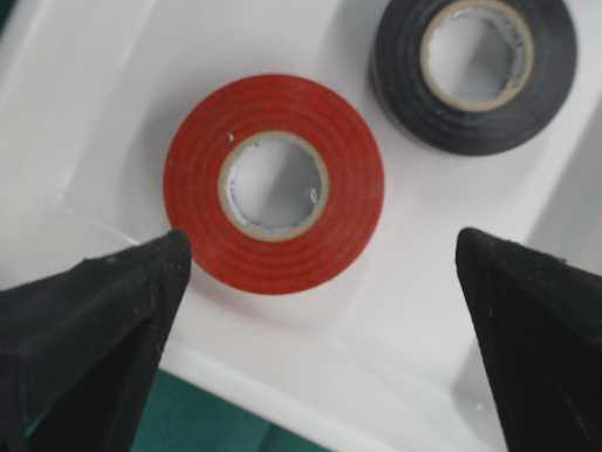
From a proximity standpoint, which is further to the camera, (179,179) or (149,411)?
(149,411)

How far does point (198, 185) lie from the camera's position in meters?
0.24

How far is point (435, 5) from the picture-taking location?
240 mm

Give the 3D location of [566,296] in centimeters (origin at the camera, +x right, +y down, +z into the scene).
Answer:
(4.0, 1.1, 11.2)

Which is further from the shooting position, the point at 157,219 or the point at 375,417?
the point at 157,219

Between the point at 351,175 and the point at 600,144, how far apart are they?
9.3 centimetres

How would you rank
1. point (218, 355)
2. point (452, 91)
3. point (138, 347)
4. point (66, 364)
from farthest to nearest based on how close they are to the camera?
point (452, 91), point (218, 355), point (138, 347), point (66, 364)

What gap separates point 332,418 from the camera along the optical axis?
0.22 meters

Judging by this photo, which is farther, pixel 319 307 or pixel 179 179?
pixel 319 307

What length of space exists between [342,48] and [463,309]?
0.10 m

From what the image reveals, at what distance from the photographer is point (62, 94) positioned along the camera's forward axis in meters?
0.25

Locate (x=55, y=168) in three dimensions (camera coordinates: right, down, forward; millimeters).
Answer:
(-86, -20, 260)

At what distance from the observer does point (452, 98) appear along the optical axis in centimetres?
24.3

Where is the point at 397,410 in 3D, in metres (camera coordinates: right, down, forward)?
(0.032, 0.062, 0.249)

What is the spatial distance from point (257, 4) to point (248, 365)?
12.4 cm

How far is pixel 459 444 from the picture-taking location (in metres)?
0.25

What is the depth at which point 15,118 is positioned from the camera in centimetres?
23.4

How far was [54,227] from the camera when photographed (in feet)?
0.86

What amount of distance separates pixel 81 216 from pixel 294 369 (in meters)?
0.09

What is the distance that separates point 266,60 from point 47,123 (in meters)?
0.08

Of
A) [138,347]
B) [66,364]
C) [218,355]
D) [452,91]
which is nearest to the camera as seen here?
[66,364]

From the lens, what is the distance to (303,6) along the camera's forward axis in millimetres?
260

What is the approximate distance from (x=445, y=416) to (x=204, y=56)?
15.2 centimetres
